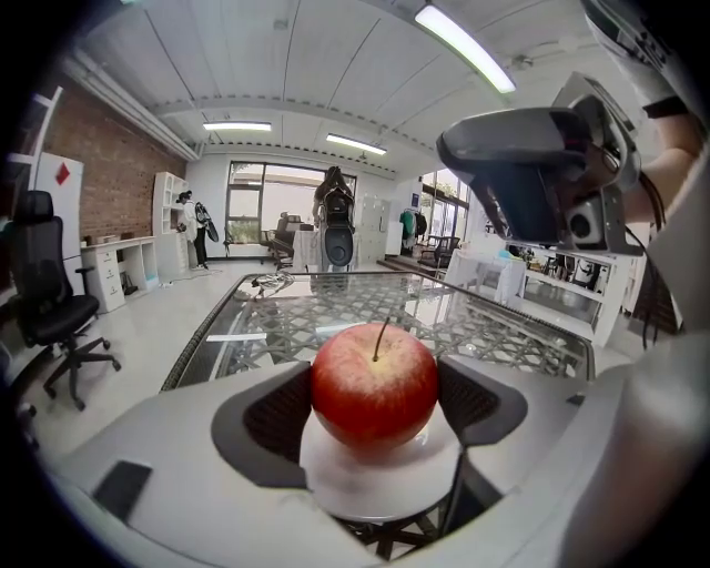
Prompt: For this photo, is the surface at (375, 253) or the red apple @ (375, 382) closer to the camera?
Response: The red apple @ (375, 382).

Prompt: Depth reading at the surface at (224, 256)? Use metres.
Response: It's about 3.0 metres away.

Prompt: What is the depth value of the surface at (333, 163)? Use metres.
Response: The camera is 3.4 metres from the surface at (333, 163).

